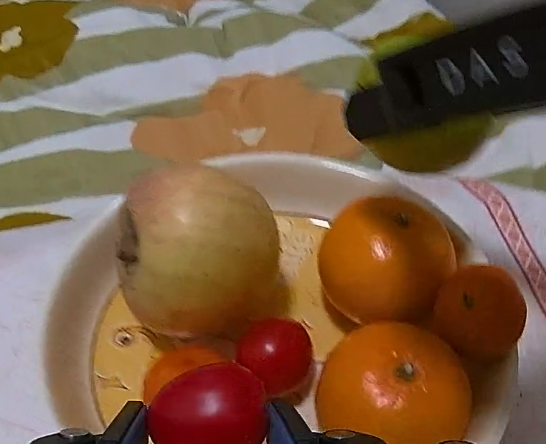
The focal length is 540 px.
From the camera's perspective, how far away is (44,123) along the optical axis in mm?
665

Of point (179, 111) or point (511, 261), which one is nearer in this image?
point (511, 261)

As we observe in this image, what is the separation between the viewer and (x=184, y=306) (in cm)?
19.6

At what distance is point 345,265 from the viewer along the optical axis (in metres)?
0.220

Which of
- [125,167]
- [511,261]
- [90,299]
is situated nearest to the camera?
[90,299]

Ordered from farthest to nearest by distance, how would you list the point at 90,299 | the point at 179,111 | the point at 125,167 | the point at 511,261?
the point at 179,111
the point at 125,167
the point at 511,261
the point at 90,299

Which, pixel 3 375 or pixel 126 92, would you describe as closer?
pixel 3 375

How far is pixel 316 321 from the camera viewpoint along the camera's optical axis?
0.241 m

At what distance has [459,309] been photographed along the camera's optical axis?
18.8cm

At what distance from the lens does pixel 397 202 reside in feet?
0.741

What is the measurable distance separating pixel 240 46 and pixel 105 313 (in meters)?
0.605

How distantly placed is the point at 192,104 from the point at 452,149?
1.836ft

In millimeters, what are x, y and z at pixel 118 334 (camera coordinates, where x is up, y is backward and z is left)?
(-51, -233, 70)

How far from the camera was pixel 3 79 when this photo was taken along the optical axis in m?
0.735

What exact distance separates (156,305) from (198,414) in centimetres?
7.3

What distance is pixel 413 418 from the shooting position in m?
0.167

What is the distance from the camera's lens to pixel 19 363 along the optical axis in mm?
225

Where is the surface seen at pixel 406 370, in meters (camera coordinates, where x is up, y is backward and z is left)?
(-0.049, -0.172, -0.046)

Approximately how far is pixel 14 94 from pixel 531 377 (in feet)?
2.450

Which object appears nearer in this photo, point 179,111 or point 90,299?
point 90,299

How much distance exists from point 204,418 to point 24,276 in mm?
176

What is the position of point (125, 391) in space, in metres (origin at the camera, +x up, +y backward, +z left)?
(-0.071, -0.212, 0.062)

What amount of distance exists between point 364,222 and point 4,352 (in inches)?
6.99
